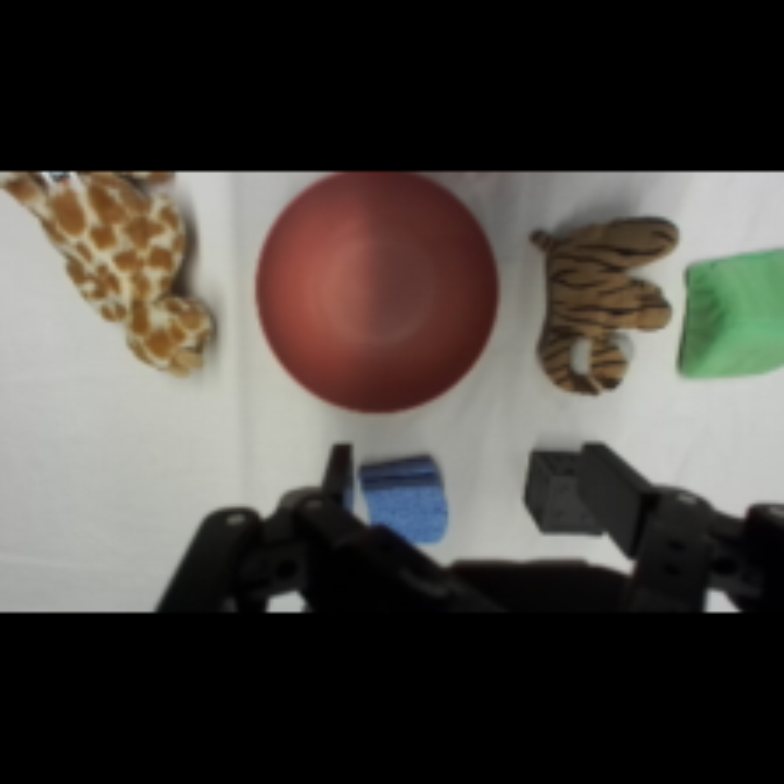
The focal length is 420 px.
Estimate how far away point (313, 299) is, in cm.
35.9
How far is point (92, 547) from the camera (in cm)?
45.4
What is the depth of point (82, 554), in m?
0.457
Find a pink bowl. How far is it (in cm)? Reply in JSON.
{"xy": [379, 292], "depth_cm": 36.4}
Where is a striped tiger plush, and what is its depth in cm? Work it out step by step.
Location: (593, 295)
Edges: (604, 224), (614, 385)
Apparent size = √((614 - 604)² + (385 - 224)²) = 161 px
Real size ≈ 12.2 cm
Depth = focal length · real size / apparent size = 420 · 12.2 / 161 = 31.8 cm
